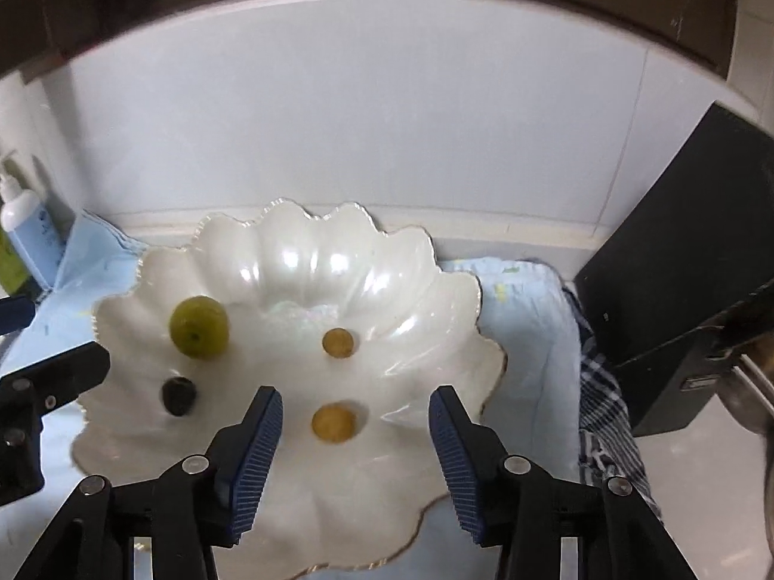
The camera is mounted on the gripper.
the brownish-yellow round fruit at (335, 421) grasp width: 2.8 cm.
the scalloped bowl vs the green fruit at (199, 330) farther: The scalloped bowl.
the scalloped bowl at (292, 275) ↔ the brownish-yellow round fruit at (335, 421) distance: 13.9 cm.
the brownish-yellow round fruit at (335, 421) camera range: 21.7 cm.
